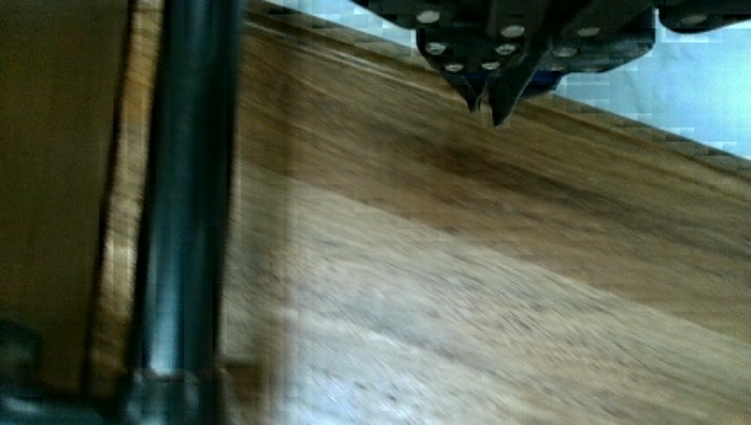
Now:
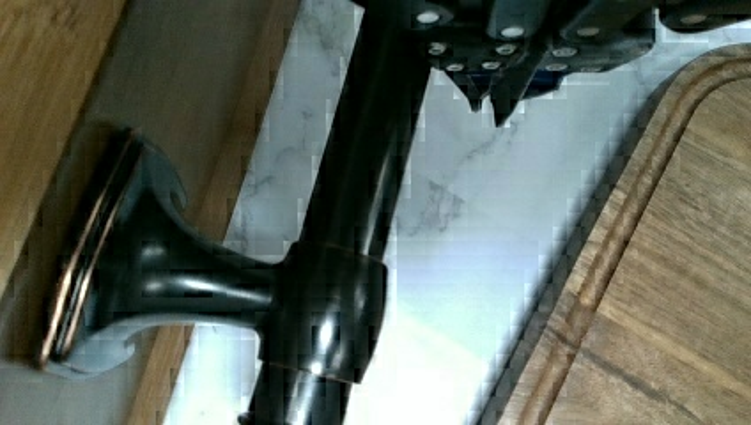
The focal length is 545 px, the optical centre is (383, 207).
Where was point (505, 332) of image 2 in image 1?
out of view
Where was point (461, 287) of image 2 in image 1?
out of view
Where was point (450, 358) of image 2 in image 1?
out of view
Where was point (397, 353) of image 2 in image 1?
out of view
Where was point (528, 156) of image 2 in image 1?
out of view
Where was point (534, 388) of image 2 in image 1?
out of view
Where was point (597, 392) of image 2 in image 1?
out of view
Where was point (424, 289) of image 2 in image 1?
out of view
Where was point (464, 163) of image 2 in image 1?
out of view
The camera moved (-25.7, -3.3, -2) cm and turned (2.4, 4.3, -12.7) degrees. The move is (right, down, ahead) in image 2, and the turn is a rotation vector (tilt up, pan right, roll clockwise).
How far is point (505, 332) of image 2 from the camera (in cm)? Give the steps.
In image 1: out of view, so can't triangulate
Estimated depth ≈ 20.7 cm
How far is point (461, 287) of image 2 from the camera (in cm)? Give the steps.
In image 1: out of view, so can't triangulate
Estimated depth ≈ 21.0 cm
